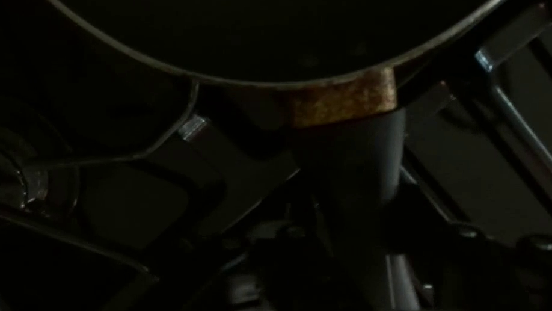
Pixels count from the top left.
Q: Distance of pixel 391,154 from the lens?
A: 15 centimetres
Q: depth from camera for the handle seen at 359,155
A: 15 centimetres
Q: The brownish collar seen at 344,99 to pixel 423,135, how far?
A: 14 centimetres
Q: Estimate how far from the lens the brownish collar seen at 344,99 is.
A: 15 centimetres
